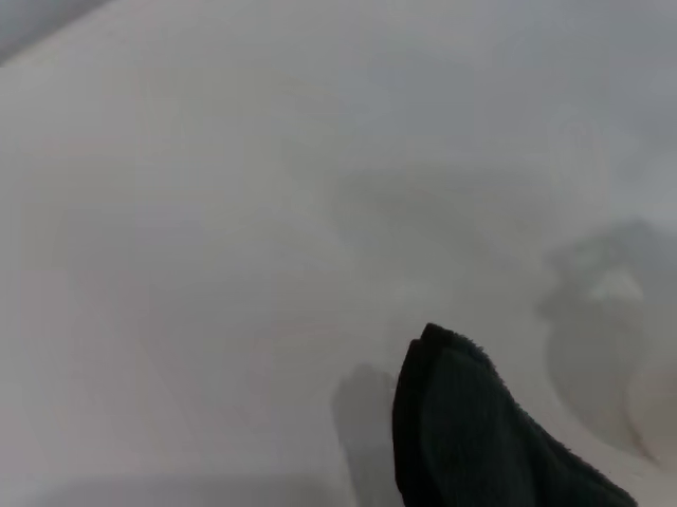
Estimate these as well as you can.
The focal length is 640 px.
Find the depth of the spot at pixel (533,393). 10.1 inches from the camera.
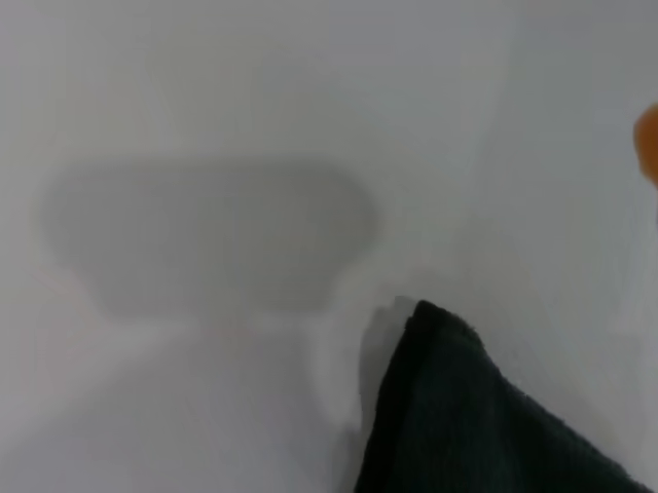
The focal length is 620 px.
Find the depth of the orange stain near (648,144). 8.9 inches from the camera.
